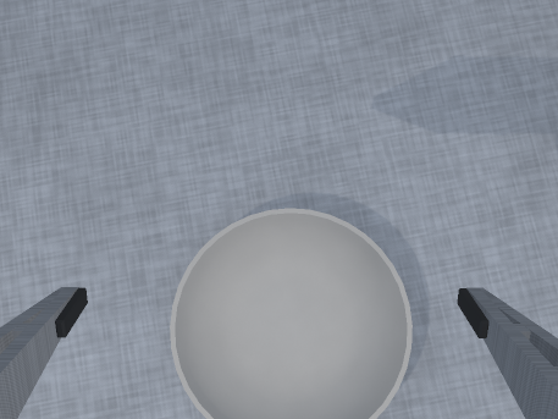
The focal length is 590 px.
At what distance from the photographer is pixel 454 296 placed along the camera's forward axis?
38.0cm

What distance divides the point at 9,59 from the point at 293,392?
0.31 metres

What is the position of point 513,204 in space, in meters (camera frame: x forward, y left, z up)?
(0.393, -0.157, 0.003)

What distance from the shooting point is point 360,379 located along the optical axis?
356mm

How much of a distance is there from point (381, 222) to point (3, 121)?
0.27 metres

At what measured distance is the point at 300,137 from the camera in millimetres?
407

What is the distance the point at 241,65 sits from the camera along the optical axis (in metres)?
0.42

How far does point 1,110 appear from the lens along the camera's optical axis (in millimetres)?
417

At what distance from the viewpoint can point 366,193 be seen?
39.7 centimetres

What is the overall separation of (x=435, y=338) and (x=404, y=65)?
7.48 inches

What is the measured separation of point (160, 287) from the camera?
38.6 cm

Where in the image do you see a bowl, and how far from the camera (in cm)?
(291, 331), 37.4 cm

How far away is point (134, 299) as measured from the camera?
385 mm

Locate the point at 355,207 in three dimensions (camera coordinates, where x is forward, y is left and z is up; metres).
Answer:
(0.395, -0.052, 0.002)
